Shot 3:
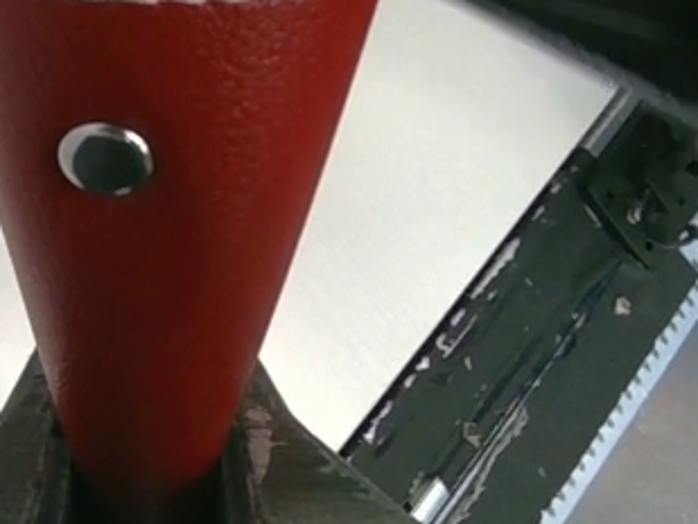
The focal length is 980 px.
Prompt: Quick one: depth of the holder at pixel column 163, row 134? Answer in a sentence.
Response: It's roughly 6.5 centimeters from the lens.

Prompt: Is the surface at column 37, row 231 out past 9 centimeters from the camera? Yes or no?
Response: No

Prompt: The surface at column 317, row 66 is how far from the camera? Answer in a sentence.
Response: It's 6.7 centimeters away.

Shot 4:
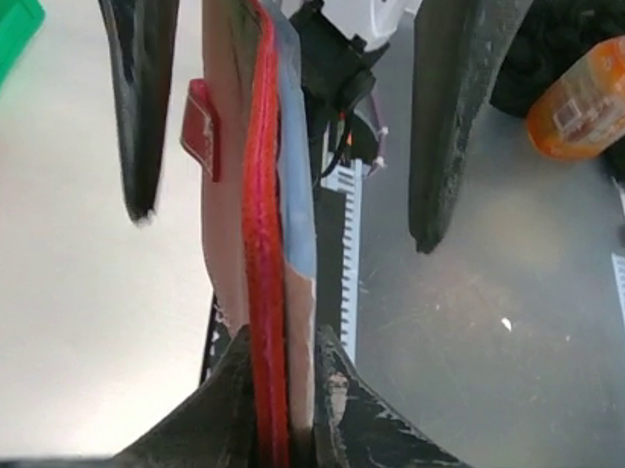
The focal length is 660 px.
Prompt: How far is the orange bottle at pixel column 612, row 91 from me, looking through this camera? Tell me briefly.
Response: 73.2 centimeters from the camera.

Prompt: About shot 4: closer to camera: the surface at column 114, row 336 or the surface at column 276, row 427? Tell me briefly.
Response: The surface at column 276, row 427, it seems.

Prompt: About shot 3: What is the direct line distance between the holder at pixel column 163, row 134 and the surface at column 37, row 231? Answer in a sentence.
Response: It comes to 1.6 centimeters.

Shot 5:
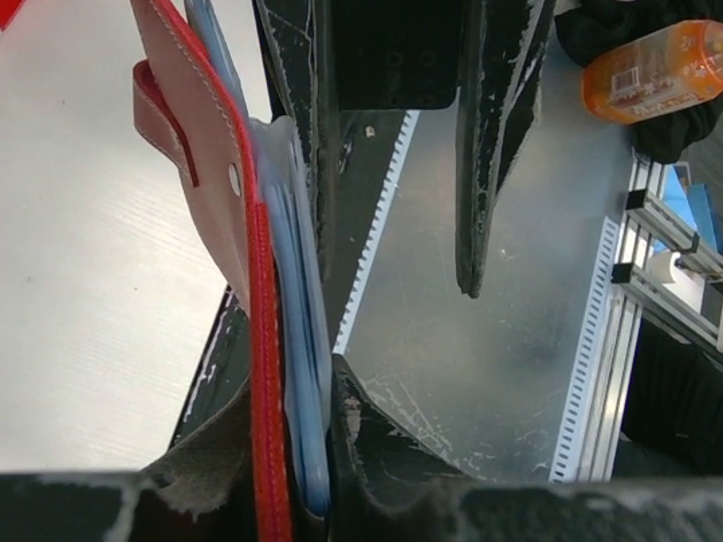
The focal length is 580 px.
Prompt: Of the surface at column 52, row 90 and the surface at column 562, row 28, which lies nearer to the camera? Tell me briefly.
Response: Closer: the surface at column 52, row 90

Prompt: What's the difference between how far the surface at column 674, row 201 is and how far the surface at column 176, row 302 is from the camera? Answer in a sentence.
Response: That's about 168.0 centimeters.

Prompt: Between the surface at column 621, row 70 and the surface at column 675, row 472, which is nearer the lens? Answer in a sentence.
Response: It's the surface at column 621, row 70.

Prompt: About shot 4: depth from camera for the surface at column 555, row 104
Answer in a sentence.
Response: It's 79.0 centimeters away.

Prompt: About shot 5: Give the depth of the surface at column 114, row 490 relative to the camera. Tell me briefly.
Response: 3.3 centimeters.

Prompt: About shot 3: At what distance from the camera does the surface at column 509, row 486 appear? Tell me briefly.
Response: 55.0 centimeters or so.

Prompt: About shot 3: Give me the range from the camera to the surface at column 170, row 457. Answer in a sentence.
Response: The camera is 9.4 centimeters from the surface at column 170, row 457.

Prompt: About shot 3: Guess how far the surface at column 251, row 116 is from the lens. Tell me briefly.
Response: 6.7 centimeters.

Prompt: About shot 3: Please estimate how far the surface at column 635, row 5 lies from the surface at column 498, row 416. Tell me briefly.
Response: Roughly 39.9 centimeters.

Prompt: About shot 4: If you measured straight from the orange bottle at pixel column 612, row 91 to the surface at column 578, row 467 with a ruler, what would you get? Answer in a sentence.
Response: The distance is about 40.1 centimeters.

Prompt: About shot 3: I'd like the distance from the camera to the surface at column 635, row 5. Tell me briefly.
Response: Roughly 17.5 centimeters.

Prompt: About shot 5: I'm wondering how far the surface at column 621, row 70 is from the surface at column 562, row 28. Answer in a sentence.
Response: That's roughly 9.2 centimeters.

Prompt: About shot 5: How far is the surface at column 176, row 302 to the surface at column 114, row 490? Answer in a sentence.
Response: That's roughly 44.3 centimeters.

